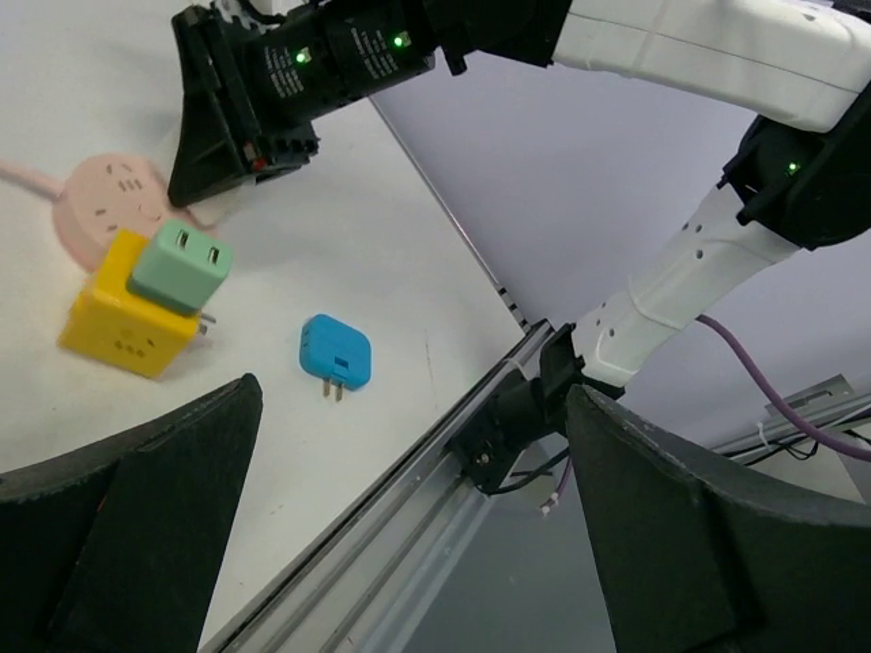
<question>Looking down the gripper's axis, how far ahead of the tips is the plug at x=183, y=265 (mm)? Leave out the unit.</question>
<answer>126</answer>
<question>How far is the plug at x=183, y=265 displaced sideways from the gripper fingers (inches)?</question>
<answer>left by 5.2</answer>
